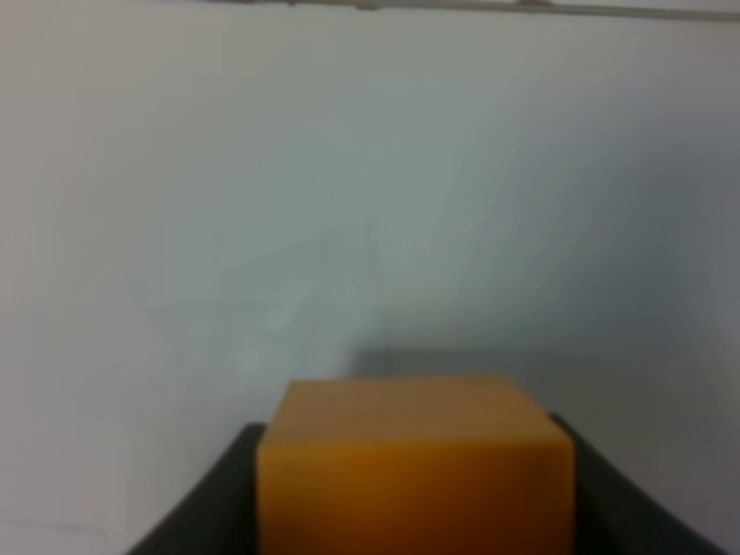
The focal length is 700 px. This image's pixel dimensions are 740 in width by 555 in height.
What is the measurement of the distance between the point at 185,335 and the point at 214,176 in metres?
0.04

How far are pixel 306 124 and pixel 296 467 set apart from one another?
9.9 cm

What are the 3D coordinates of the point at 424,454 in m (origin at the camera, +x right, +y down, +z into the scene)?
(0.007, 0.024, 0.094)

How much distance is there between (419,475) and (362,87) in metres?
0.10

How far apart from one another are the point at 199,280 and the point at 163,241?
14mm

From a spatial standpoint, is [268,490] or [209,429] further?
[209,429]

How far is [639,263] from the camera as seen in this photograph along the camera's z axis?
157 millimetres

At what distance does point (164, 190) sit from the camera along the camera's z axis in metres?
0.18

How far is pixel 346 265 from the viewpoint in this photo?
6.58 inches

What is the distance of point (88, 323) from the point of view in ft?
0.58

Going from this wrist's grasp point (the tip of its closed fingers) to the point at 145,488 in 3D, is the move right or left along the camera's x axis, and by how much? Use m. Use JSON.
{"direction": "left", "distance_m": 0.035}

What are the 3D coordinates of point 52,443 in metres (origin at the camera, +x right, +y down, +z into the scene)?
(-0.078, 0.040, 0.174)

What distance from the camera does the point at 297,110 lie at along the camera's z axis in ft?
0.56

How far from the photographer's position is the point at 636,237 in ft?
0.52

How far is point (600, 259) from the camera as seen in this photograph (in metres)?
0.16

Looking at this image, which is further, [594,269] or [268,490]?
[594,269]

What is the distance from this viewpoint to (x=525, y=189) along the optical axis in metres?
0.16

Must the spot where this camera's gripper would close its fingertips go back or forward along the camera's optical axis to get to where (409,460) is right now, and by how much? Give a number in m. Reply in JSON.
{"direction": "back", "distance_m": 0.026}

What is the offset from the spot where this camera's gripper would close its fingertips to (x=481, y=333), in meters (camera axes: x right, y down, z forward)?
(0.023, -0.017, 0.041)

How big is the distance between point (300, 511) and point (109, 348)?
9.9 centimetres

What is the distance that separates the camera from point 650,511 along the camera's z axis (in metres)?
0.10

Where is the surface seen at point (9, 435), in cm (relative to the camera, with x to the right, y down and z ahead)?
(-9.0, 3.9, 17.6)

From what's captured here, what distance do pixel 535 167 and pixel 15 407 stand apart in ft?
0.46

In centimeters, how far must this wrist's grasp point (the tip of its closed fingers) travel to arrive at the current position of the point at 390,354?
4.5

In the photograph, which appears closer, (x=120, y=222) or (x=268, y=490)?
(x=268, y=490)
